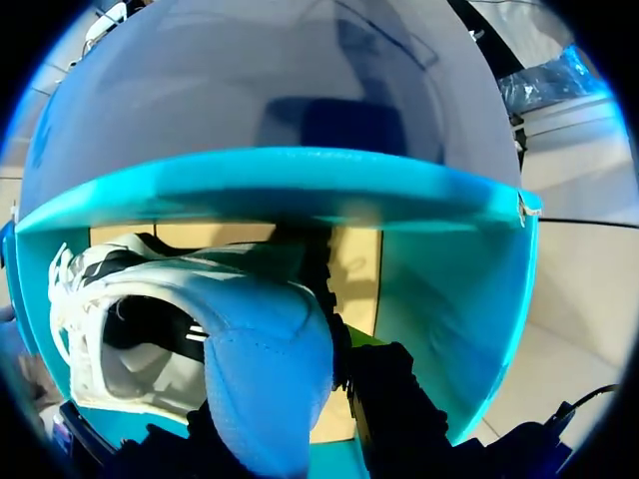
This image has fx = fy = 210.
Does the box wall at (280,185) appear deeper in the image than the surface at (209,136)?
a: Yes
b: No
-> b
Give me the depth of the surface at (466,250).
a: 19.5 centimetres
b: 9.9 centimetres
c: 7.1 centimetres
d: 13.9 centimetres
-> c
is the surface at (335,422) closer than 8.6 centimetres to the camera
a: Yes
b: No
-> b
Looking at this photo, what's the depth of the surface at (222,112)?
a: 26.5 centimetres
b: 9.7 centimetres
c: 16.0 centimetres
d: 5.8 centimetres
-> c
Calculate the distance from the surface at (466,250) to the box wall at (280,185).
a: 3.9 centimetres
b: 15.1 centimetres
c: 7.6 centimetres
-> c
